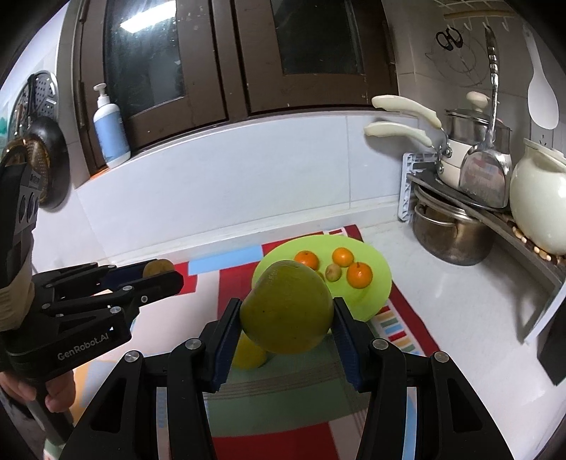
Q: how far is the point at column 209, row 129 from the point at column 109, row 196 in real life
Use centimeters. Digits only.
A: 25
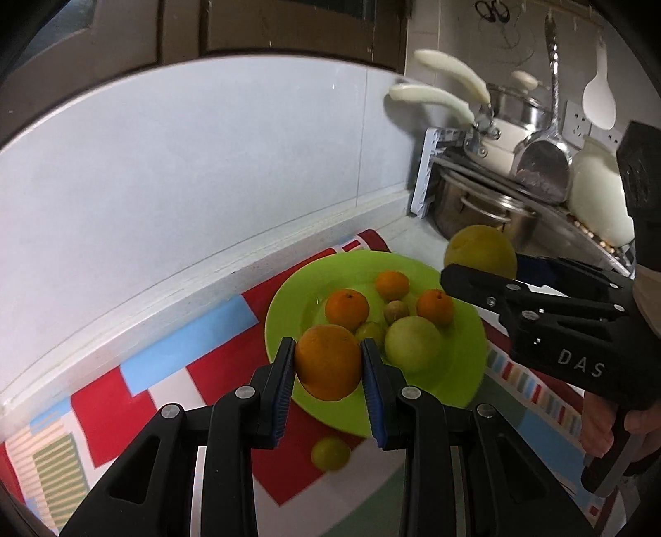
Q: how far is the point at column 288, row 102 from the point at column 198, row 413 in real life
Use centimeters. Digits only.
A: 25
